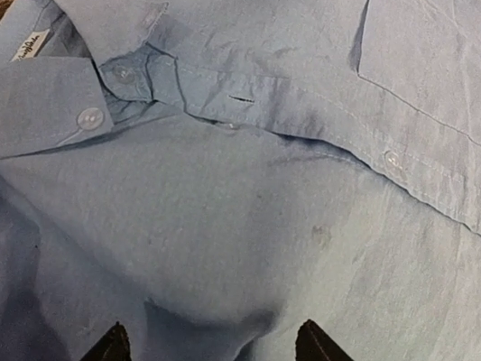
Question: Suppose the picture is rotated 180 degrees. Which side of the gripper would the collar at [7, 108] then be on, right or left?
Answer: right

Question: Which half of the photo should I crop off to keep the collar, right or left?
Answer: right

